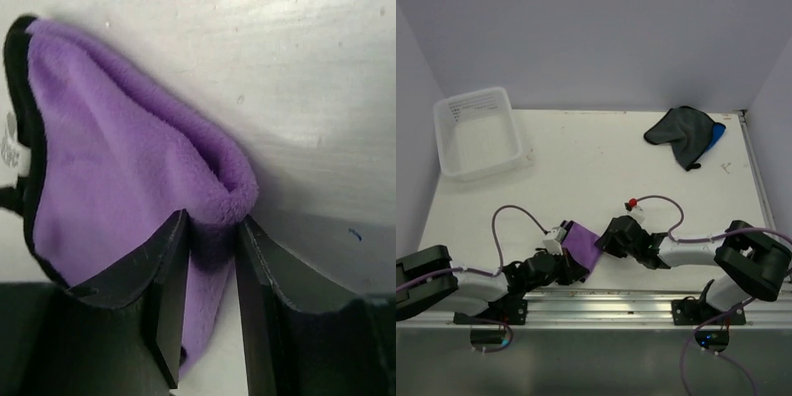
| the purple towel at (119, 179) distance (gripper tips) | 5.8 cm |
